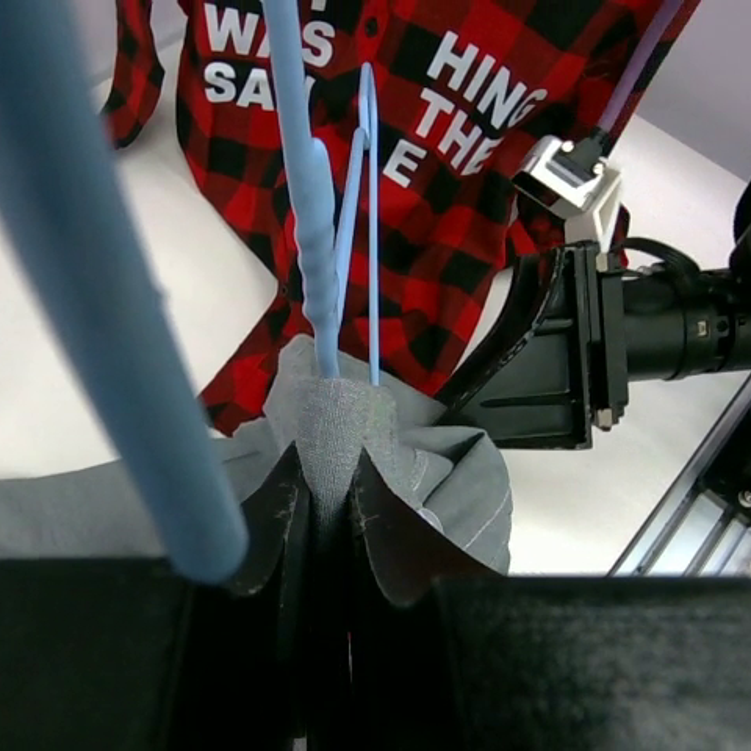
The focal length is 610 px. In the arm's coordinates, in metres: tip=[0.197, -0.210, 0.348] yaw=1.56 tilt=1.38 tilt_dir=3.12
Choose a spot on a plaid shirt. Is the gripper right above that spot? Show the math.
Plaid shirt: at (479, 77)
Where the gripper would land: (326, 455)
Offset right in the image ≈ 0.120 m
Offset up in the image ≈ 0.364 m
Image right, in the arm's axes = (cos(yaw), sin(yaw)) = (cos(1.56), sin(1.56)) = (0.011, 1.000)
Image up, in the arm's axes = (-sin(yaw), cos(yaw)) = (-1.000, 0.011)
Move = offset right × image right + offset up × image up = 0.120 × (0.011, 1.000) + 0.364 × (-1.000, 0.011) = (-0.363, 0.124) m
Target = tip + move = (0.197, -0.210) + (-0.363, 0.124) = (-0.166, -0.086) m
Distance to move = √((-0.363)² + 0.124²) = 0.384 m
Lined up (within 0.02 m)? 0.384 ≥ 0.02, so no
